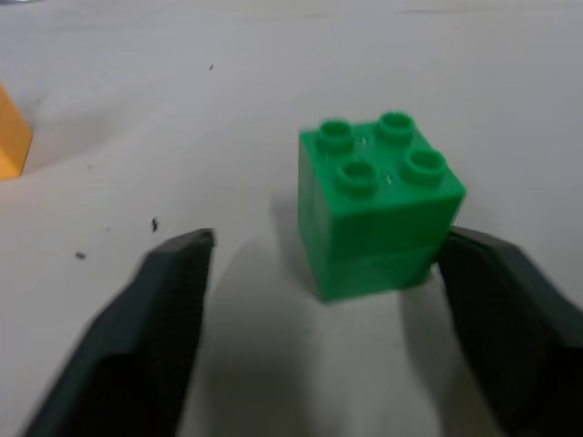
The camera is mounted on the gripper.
is point (383,281) more distant from the lens than point (557,293)
(Y/N)
Answer:
Y
From this vantage point, how far off is the green cube at (378,205)? [m]
Answer:
0.077 metres
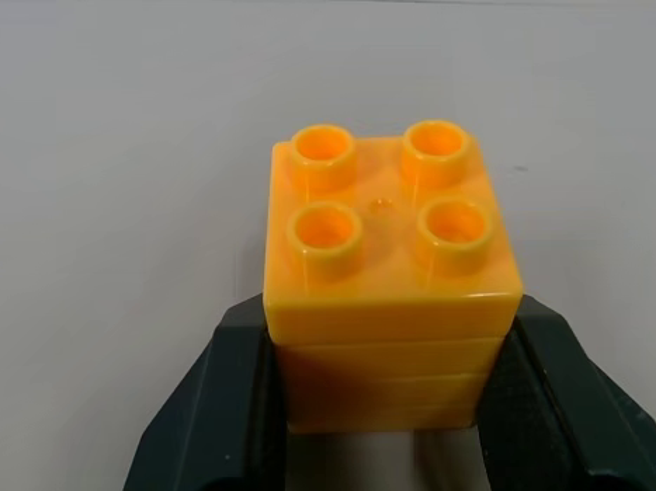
From this vantage point, how far off is point (510,438)? [m]
Answer:
0.072 metres
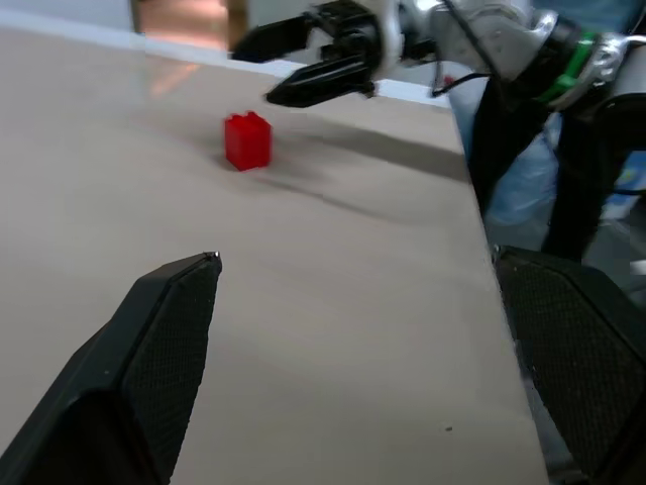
From this vantage point, how far off is the red cube at (248,139)? [m]
Answer:
0.339 metres
